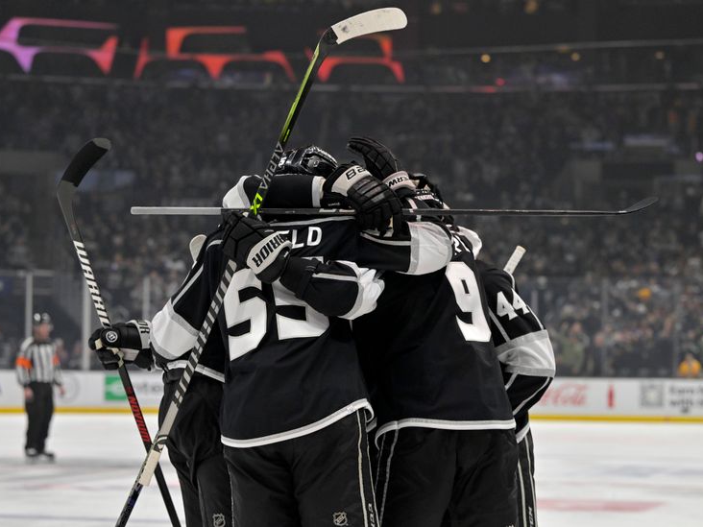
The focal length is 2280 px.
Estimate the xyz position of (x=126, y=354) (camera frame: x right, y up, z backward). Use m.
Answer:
(-0.63, -0.26, -6.39)

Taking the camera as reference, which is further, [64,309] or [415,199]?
[64,309]

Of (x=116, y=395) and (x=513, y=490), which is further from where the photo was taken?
(x=116, y=395)

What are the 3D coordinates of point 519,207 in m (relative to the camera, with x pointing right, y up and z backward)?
(2.80, 0.93, -38.07)

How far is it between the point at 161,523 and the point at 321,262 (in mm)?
6545

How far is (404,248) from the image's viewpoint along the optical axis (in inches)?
212

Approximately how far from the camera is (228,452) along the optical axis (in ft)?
17.3

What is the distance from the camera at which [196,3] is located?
45306 mm

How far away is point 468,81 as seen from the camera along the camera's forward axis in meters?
43.8

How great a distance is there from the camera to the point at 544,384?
252 inches

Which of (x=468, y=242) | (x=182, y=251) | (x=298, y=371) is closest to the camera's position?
(x=298, y=371)

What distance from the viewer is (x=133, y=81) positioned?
4362 cm

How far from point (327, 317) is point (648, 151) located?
35.8 m

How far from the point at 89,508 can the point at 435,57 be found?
32142 mm

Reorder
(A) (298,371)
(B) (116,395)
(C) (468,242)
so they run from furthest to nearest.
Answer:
(B) (116,395), (C) (468,242), (A) (298,371)

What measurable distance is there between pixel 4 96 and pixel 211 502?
3650cm

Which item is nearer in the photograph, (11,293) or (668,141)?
(11,293)

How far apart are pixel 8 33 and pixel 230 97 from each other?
439 centimetres

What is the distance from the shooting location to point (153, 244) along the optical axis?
3802 centimetres

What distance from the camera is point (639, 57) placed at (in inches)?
1686

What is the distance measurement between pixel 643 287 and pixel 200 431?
24.3 metres

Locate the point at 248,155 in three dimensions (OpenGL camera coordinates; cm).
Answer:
(-188, 196, -4150)

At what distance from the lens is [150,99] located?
42836 mm
